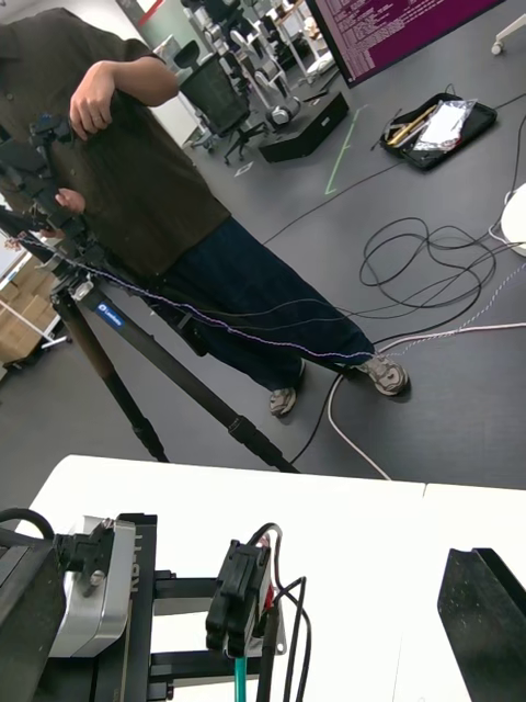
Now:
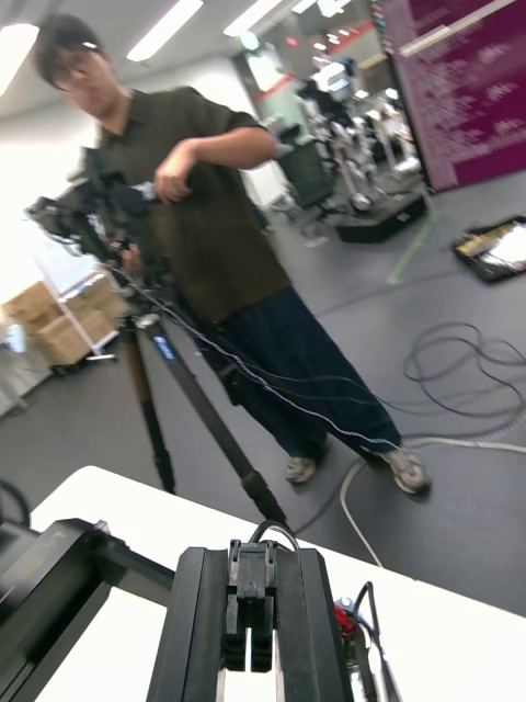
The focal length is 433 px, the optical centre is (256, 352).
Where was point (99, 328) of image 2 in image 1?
[44, 313]
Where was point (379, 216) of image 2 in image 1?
[301, 126]
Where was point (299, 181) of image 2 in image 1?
[209, 106]
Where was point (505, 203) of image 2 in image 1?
[424, 83]
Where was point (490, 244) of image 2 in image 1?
[418, 130]
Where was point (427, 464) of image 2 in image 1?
[402, 363]
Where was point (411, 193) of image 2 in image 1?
[328, 94]
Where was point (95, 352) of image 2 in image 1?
[47, 339]
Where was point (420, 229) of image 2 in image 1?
[345, 131]
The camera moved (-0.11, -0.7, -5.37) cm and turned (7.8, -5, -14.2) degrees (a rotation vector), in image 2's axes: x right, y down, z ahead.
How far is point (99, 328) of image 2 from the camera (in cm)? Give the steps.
In image 1: (44, 313)
Lens distortion: small
Without the rotation = (44, 313) rotated by (-7.8, 5, 14.2) degrees = (99, 328)
Parallax in x = 99 - 99 = 0 px, too small to triangulate
Estimated depth ≈ 458.3 cm
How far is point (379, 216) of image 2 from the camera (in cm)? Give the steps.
In image 1: (301, 126)
Lens distortion: small
Without the rotation = (301, 126) rotated by (-7.8, 5, 14.2) degrees = (381, 214)
Parallax in x = 381 - 379 = 2 px, too small to triangulate
Estimated depth ≈ 356.1 cm
